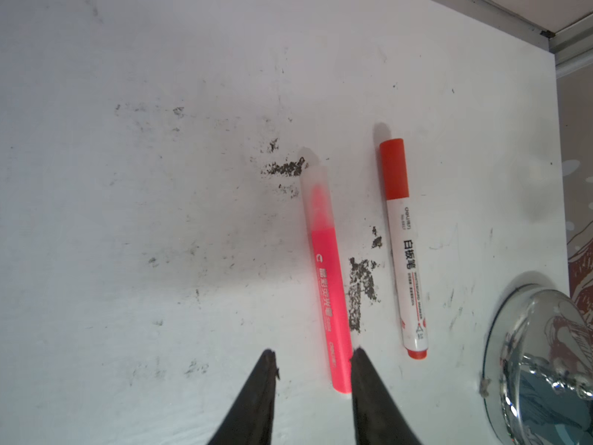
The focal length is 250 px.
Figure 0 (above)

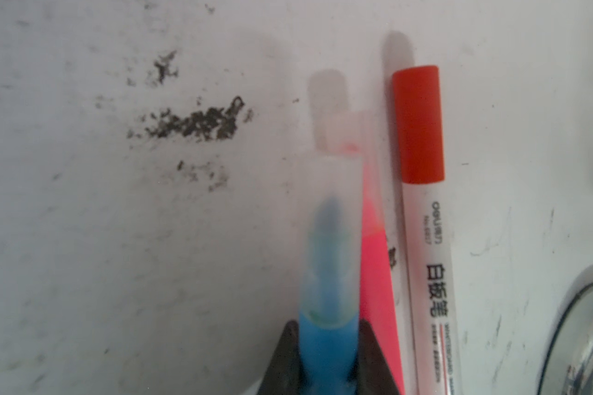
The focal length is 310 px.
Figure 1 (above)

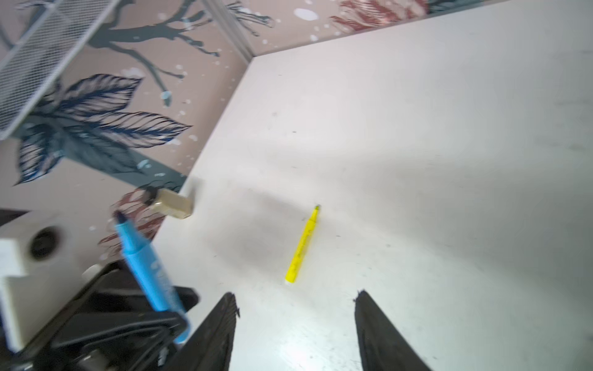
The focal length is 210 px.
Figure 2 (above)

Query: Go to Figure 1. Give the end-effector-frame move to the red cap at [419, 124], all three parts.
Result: 3.3 centimetres to the right, then 4.8 centimetres up, then 4.0 centimetres forward
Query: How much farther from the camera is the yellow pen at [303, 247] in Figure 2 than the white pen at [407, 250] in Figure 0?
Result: 15.6 centimetres
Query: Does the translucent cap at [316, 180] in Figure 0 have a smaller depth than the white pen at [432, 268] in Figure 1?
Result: No
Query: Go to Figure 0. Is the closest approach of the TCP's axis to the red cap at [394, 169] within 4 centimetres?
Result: No
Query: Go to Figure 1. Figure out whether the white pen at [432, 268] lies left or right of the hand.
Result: Right
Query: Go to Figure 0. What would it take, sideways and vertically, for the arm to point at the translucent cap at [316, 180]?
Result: 0.3 centimetres to the right, then 3.6 centimetres up
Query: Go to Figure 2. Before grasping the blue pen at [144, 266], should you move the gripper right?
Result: No
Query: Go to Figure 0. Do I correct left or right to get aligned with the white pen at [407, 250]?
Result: Right
